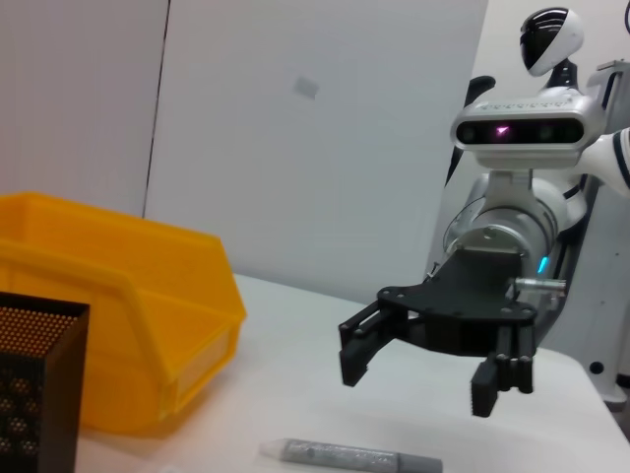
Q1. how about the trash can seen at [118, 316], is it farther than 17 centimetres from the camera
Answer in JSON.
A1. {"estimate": true}

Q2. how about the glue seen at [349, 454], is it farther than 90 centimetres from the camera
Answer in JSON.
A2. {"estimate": false}

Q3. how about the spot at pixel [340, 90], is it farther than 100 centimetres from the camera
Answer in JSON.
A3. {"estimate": false}

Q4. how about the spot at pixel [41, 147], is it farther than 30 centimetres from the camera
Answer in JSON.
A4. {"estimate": true}

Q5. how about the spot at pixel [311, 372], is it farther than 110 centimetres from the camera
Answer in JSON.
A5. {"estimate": false}

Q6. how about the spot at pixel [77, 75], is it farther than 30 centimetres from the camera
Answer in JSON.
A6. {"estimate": true}

